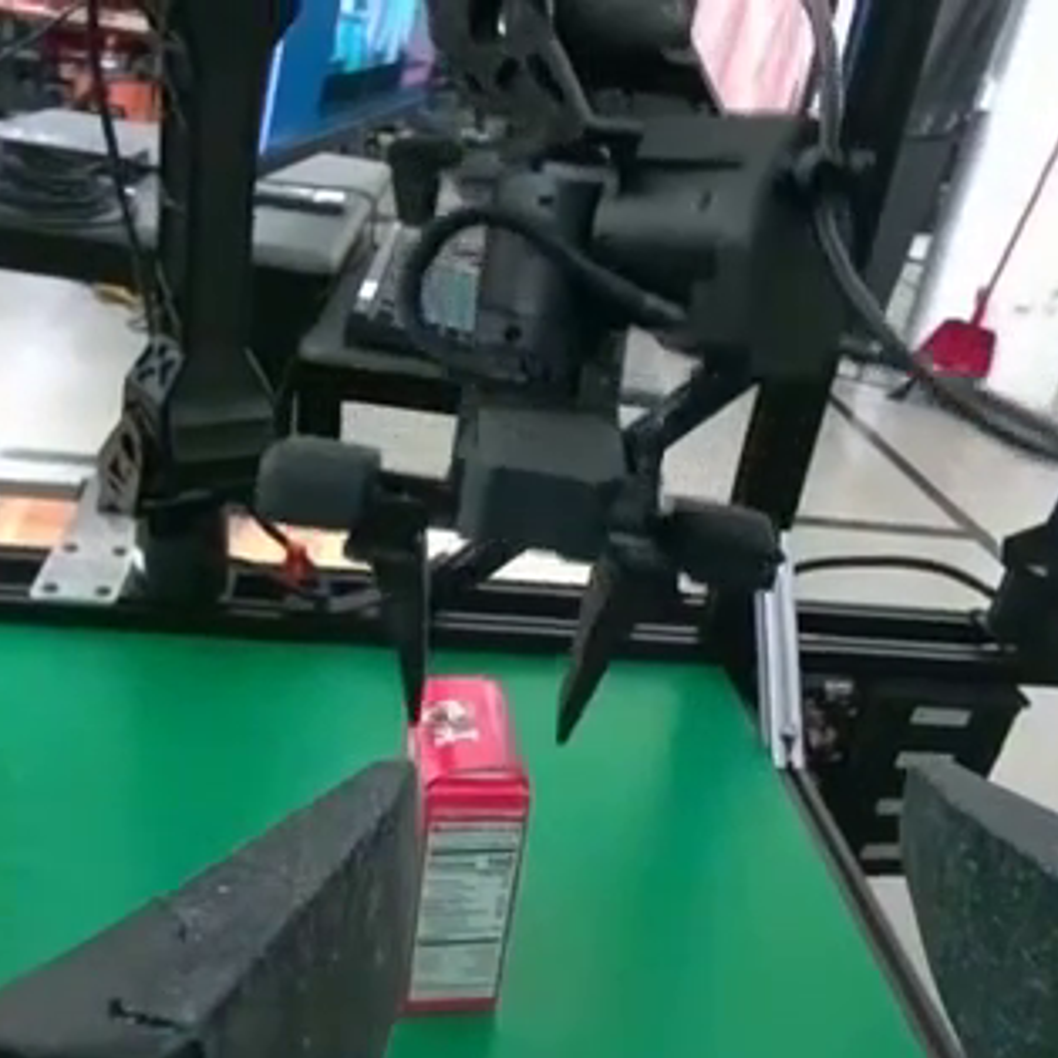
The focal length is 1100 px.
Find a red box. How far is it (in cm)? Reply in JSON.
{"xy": [463, 742], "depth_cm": 42.0}
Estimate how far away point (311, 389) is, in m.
1.054
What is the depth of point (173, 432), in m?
0.600
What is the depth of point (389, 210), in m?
1.348
